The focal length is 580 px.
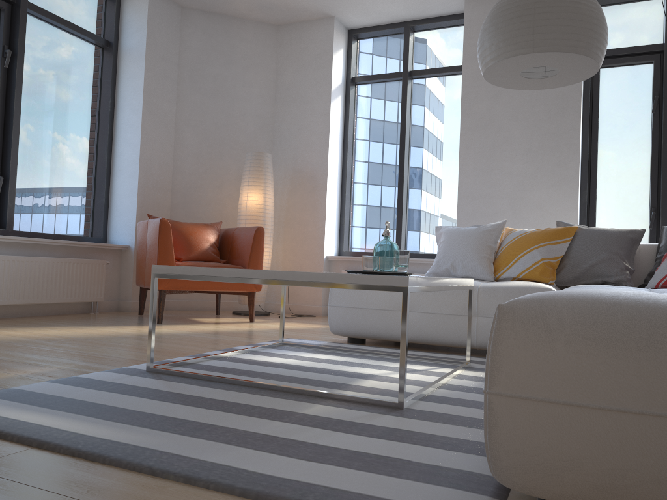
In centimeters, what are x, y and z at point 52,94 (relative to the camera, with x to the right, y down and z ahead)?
(-240, -133, 494)

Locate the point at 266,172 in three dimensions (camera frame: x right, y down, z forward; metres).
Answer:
(-0.64, -0.73, 5.47)

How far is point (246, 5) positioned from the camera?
5633mm

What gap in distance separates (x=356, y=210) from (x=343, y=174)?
405mm

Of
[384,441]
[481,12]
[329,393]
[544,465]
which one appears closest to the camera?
[544,465]

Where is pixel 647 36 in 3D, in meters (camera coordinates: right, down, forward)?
(2.73, -1.85, 5.02)

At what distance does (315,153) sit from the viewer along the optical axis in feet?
19.0

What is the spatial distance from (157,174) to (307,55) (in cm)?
195

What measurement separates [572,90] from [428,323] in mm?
2702

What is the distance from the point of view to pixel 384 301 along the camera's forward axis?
3.47 metres

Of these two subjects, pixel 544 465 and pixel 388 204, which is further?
pixel 388 204

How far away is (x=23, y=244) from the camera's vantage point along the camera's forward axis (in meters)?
4.38

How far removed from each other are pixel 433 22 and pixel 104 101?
3.26 meters

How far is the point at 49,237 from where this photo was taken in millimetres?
4809

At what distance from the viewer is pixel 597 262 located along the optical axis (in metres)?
3.58

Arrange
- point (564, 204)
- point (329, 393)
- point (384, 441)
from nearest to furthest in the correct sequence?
point (384, 441), point (329, 393), point (564, 204)

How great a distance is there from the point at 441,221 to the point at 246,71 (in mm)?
2511

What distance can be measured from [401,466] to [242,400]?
2.46ft

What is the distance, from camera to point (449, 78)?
18.8 ft

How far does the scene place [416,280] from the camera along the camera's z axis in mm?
1981

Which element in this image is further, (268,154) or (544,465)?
(268,154)

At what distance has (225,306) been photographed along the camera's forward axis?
580cm

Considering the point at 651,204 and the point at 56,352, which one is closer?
the point at 56,352
